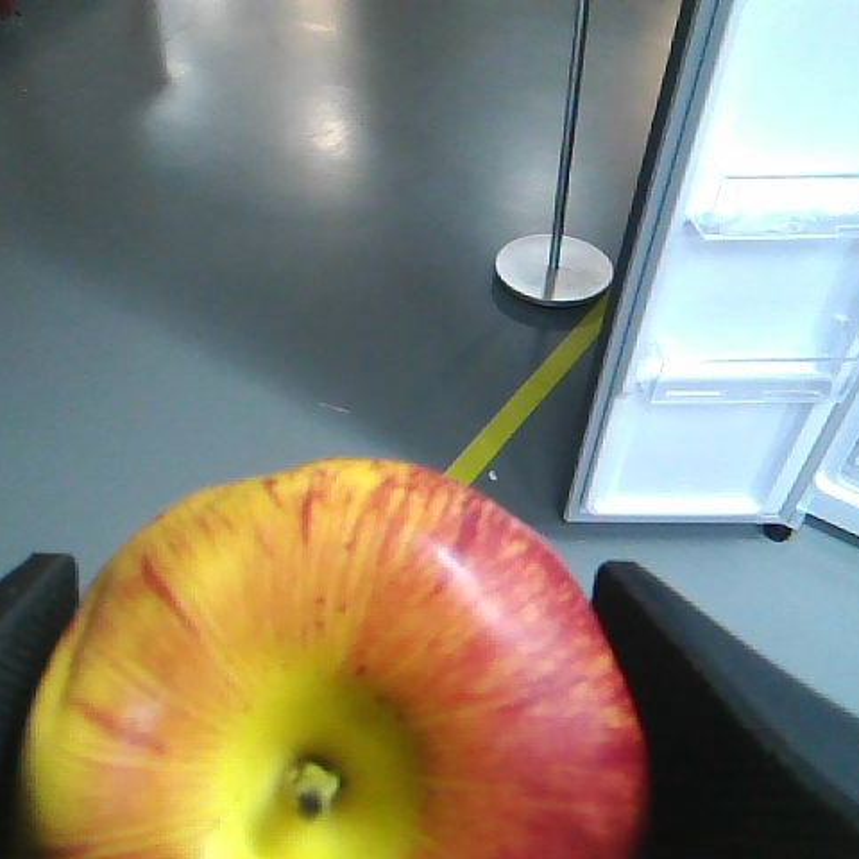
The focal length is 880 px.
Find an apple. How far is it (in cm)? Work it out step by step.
Pixel: (335, 661)
Edge pixels: (51, 659), (612, 659)
Size in pixels = 612 − 51 = 561 px
True size ≈ 6.0 cm
Distance = focal length × true size ÷ size in pixels = 880 × 6.0 ÷ 561 = 9.4 cm
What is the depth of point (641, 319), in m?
1.177
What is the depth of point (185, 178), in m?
2.534
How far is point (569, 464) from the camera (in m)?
1.688
